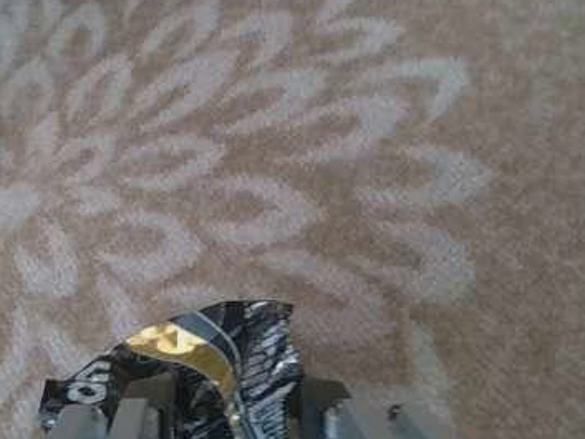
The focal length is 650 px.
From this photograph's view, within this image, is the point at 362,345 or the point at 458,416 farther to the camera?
the point at 362,345

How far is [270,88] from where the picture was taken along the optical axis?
335 mm

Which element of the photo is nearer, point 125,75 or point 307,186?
point 307,186

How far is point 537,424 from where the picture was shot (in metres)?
0.225

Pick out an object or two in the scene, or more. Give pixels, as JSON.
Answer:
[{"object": "dark crumpled wrapper", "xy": [203, 350]}]

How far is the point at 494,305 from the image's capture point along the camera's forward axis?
25.1 cm

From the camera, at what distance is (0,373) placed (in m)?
0.267

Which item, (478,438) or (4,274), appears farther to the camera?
(4,274)

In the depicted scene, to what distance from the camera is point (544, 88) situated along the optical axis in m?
0.304

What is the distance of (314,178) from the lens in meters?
0.298

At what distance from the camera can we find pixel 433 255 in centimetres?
26.7

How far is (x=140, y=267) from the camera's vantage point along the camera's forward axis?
287mm

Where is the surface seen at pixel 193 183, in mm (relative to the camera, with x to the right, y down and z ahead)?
(-48, -17, 309)

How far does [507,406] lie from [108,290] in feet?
0.547

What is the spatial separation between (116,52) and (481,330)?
0.834 feet

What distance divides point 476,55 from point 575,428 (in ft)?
0.578

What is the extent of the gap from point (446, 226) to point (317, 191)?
5.7 centimetres

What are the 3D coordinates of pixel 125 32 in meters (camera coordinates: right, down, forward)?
(-0.100, -0.112, 0.382)
